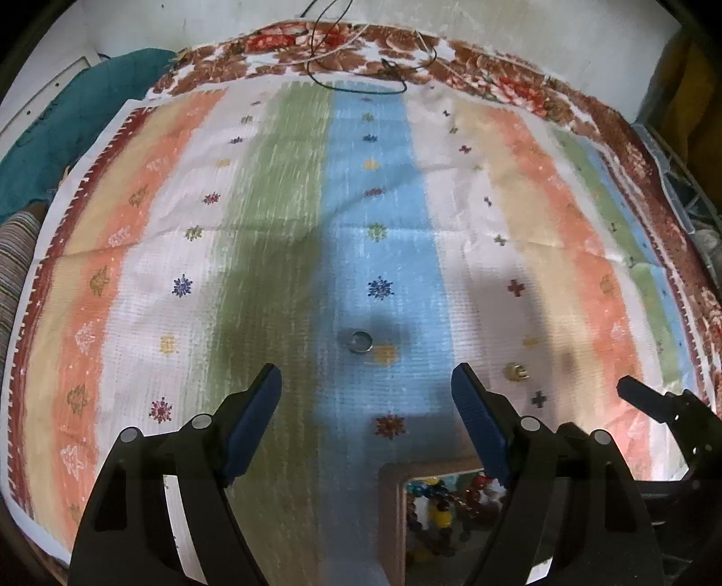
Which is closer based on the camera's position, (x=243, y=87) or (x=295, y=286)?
(x=295, y=286)

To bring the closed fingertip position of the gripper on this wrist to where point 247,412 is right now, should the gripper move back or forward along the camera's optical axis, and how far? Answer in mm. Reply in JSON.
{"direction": "back", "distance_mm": 48}

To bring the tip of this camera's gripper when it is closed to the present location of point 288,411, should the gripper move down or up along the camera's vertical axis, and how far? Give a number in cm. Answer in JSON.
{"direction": "down", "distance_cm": 5.0}

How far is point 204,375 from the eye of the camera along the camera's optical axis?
19.0cm

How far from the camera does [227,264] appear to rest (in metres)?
0.236

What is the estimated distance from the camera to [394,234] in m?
0.270

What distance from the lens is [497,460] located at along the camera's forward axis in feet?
0.223

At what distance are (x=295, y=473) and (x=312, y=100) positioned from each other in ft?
1.676

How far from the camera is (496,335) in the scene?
0.235 meters

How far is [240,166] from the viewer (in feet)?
0.968

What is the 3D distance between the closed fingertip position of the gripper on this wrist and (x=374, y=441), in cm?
9.5

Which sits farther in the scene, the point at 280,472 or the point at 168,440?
the point at 280,472

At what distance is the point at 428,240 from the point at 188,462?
0.265 m

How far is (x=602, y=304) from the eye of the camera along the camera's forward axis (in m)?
0.270

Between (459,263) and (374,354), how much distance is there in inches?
4.93

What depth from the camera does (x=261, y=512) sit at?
0.148 metres

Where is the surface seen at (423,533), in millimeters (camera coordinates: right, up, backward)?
(44, -179, -151)

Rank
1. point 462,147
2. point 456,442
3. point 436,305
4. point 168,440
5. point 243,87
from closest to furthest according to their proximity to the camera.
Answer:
point 168,440 → point 456,442 → point 436,305 → point 462,147 → point 243,87

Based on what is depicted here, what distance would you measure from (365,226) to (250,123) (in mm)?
272

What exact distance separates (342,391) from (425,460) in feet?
0.284

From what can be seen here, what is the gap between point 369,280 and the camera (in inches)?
9.74

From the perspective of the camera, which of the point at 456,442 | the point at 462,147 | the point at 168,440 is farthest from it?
the point at 462,147

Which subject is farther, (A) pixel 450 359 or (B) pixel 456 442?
(A) pixel 450 359

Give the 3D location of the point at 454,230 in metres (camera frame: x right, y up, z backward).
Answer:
(0.094, 0.072, -0.280)

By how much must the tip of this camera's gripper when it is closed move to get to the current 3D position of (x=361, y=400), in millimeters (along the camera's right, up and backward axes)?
(-3, -44, -71)

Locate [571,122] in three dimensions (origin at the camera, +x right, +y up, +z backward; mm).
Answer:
(591, 503, -512)

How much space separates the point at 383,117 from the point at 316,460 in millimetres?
450
